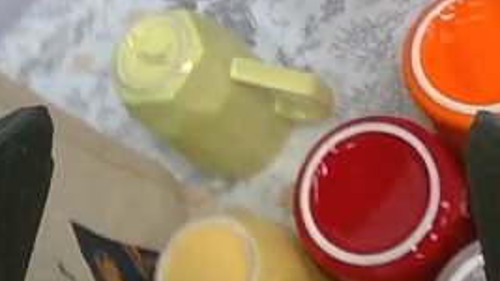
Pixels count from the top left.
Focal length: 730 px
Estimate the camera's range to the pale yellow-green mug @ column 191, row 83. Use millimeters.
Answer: about 401 millimeters
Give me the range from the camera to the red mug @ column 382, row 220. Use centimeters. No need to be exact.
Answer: about 34 centimeters
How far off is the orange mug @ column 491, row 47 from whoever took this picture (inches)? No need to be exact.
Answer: about 14 inches
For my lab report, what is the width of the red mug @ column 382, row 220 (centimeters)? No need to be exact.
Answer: about 8 centimeters
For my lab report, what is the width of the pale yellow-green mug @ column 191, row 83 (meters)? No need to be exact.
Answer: about 0.08 meters
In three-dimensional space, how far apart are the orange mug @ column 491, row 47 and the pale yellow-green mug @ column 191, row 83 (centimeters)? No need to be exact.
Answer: about 16 centimeters
